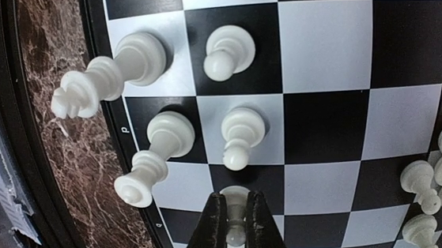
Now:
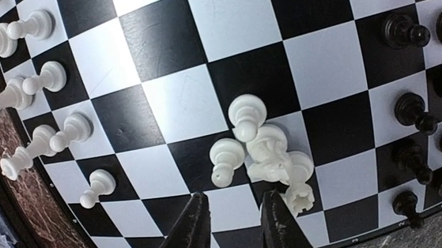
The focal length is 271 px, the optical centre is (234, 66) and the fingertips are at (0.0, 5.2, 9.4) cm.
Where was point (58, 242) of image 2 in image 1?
[99, 229]
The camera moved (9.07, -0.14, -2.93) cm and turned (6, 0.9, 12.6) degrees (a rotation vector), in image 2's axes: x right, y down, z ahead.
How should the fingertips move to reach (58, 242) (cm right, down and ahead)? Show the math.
In image 1: (99, 229)
Lens distortion: too large to triangulate
Depth by eye ≈ 18.2 cm
Right of the camera ≈ -16.8 cm
Down from the camera ≈ 16.9 cm
Offset = (right, down, depth) − fingertips = (-16.8, 16.9, 18.2) − (0.0, 5.2, 9.4) = (-16.8, 11.7, 8.8) cm
Between the fingers? no
